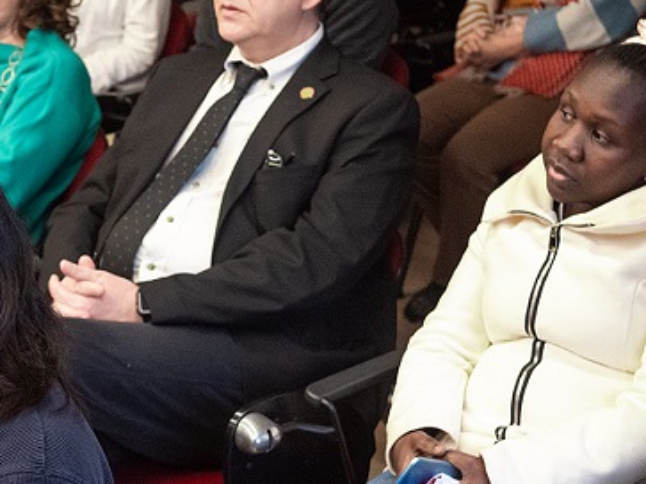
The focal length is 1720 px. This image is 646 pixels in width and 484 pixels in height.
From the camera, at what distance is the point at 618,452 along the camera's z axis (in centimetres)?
229

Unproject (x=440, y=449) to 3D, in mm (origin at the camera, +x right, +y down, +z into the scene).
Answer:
(160, 284, 2379)

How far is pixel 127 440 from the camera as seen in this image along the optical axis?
2.61 meters

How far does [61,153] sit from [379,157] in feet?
2.36

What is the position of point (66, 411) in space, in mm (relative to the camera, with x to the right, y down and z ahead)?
(-263, 175, 1754)

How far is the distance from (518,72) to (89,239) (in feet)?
5.30

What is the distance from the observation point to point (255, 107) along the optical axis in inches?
117

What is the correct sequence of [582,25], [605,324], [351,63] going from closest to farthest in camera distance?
[605,324] → [351,63] → [582,25]

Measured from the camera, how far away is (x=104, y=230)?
9.95ft

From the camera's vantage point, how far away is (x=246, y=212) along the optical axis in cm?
289

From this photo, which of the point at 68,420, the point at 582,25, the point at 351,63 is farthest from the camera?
the point at 582,25

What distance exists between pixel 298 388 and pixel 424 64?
241cm

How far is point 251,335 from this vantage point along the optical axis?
2.80 m

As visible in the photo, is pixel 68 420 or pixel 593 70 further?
pixel 593 70

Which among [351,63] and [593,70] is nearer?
[593,70]

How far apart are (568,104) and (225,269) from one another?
2.10ft

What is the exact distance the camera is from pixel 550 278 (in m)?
2.46

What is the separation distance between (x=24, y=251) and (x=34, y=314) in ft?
0.22

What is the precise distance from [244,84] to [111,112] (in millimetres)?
1284

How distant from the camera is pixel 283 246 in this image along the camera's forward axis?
9.09 ft

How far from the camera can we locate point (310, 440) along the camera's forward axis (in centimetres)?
254

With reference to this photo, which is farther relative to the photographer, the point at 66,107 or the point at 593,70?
the point at 66,107

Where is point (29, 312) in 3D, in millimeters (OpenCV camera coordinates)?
(-308, 74, 1790)
